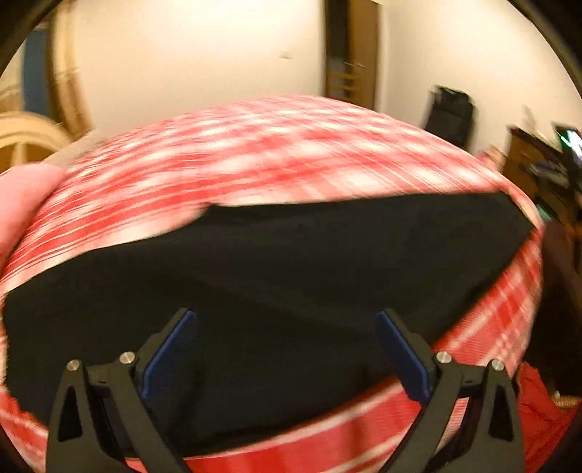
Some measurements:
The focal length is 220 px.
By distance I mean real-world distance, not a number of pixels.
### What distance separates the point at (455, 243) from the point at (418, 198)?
About 10.4 cm.

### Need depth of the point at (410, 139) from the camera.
About 56.6 cm.

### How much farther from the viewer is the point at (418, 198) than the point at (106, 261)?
About 9.1 cm.

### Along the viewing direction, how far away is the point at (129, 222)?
About 26.6 cm.

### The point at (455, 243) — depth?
About 21.9 cm.

